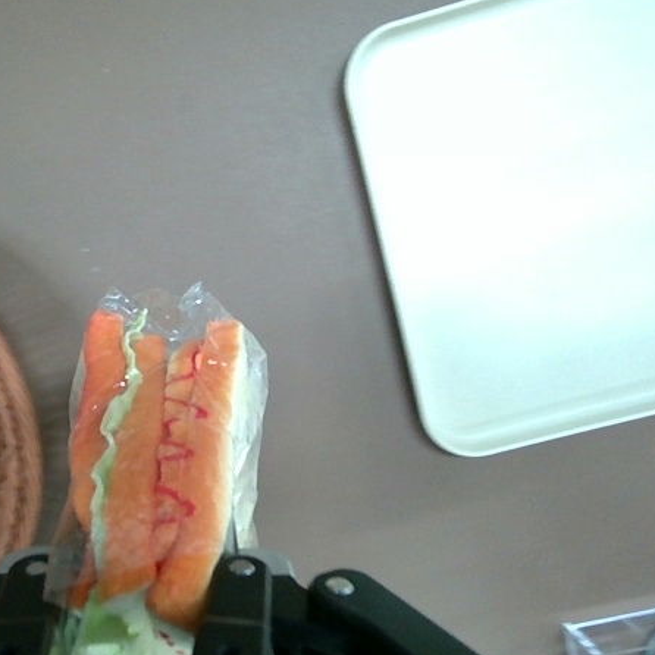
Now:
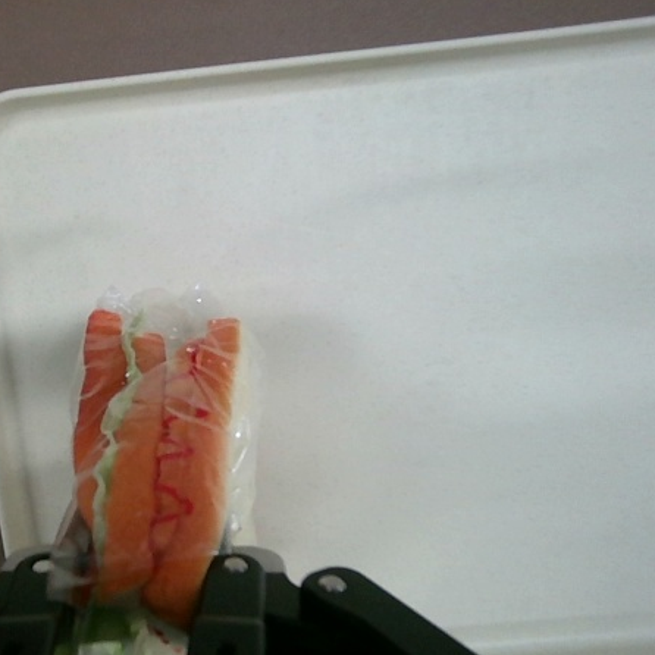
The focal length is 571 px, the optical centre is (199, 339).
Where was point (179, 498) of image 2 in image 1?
moved
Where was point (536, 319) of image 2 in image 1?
out of view
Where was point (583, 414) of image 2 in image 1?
out of view
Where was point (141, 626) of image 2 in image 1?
moved
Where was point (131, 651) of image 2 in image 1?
moved
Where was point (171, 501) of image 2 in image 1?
moved
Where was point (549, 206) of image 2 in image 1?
out of view
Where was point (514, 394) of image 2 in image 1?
out of view
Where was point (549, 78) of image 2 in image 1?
out of view
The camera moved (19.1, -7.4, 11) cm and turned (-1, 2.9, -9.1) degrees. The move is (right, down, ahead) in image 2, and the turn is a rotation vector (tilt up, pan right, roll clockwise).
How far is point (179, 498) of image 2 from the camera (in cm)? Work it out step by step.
Same point in image 1: it moved, so can't triangulate
Depth ≈ 12.0 cm
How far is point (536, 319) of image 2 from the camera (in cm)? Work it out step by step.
Same point in image 1: out of view, so can't triangulate
Depth ≈ 23.7 cm
